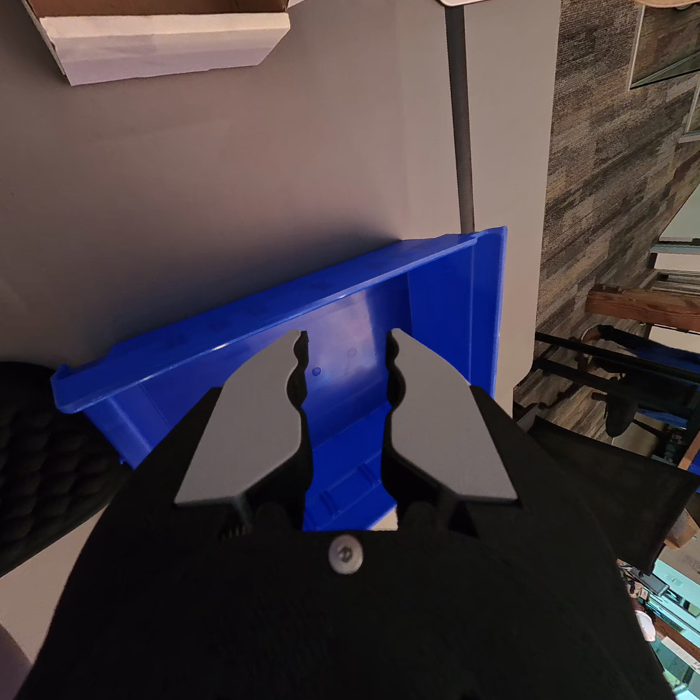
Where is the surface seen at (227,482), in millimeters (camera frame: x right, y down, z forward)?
(-28, 30, 66)

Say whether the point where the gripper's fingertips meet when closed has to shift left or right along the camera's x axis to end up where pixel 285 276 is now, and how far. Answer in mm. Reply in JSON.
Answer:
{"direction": "left", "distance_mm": 53}

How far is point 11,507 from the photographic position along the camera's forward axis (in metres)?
0.178

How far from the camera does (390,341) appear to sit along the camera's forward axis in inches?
4.76

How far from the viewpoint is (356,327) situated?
1.000ft

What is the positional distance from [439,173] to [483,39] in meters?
0.117

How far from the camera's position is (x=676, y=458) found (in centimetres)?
159.2

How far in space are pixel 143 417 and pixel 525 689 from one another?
0.219 m

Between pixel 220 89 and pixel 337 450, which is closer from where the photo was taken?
pixel 220 89

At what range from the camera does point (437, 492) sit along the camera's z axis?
0.213 ft

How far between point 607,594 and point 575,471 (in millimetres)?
1249

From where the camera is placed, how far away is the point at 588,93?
1557 mm

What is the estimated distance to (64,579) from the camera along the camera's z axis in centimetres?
22.8

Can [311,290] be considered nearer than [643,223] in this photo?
Yes

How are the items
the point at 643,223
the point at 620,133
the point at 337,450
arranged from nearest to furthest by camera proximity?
the point at 337,450 < the point at 620,133 < the point at 643,223

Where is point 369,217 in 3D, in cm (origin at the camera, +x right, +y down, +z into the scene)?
(1.8, -12.2, 27.0)

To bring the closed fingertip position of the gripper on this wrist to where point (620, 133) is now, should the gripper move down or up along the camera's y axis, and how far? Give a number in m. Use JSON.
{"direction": "up", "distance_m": 1.380}

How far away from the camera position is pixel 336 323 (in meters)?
0.289

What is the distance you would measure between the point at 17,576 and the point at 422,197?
0.451 metres

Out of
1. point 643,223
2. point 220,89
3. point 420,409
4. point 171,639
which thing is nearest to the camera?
point 171,639

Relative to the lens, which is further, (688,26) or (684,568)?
(684,568)

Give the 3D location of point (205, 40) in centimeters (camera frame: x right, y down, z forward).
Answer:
(-6.9, -14.6, 13.9)

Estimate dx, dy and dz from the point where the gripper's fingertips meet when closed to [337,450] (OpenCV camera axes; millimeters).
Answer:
(-12, 116, 177)

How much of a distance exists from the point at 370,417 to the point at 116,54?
0.332m

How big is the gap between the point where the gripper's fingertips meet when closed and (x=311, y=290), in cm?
5.6

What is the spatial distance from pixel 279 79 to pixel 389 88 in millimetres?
96

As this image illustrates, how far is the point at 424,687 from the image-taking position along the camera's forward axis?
0.038 metres
